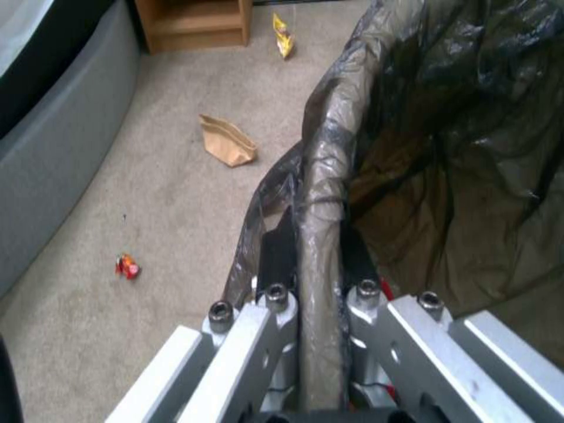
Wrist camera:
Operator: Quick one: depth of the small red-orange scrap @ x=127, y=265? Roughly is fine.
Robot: 64 cm
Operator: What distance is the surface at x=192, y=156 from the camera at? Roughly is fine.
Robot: 82 cm
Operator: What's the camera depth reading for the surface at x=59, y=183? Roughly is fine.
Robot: 68 cm
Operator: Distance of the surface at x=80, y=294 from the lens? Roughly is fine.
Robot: 63 cm
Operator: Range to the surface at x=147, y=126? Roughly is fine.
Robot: 90 cm
